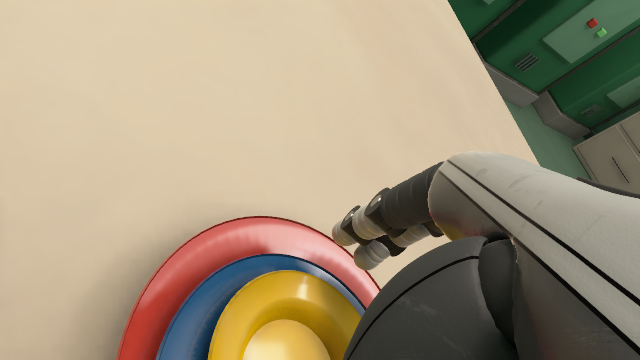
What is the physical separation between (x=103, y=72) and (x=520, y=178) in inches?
9.26

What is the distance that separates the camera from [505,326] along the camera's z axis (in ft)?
0.25

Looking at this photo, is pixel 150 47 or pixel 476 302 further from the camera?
pixel 150 47

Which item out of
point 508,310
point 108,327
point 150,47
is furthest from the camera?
point 150,47

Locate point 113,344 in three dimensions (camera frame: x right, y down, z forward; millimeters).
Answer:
(-88, 70, 174)

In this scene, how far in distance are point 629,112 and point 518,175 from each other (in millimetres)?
6158

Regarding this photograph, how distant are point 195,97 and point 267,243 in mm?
116

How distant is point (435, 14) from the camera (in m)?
0.77

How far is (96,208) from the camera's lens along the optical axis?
198 mm

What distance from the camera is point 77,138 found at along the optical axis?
210mm

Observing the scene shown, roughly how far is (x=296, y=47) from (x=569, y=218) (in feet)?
1.16

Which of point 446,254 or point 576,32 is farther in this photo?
point 576,32

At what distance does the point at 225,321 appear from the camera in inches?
7.12

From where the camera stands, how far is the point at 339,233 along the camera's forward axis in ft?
0.67

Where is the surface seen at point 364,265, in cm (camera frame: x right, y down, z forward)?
(2.3, 4.4, 20.9)

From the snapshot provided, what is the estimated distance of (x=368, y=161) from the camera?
1.213ft

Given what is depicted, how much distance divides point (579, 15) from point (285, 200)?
11.360 ft

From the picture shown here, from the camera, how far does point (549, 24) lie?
2978mm

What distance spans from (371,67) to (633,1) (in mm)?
3493

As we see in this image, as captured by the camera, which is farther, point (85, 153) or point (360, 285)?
point (360, 285)

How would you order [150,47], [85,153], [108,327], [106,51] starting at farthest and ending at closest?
1. [150,47]
2. [106,51]
3. [85,153]
4. [108,327]

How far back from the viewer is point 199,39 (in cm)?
30.9

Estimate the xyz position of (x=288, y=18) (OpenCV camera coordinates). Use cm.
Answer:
(-3.2, -16.2, 41.0)
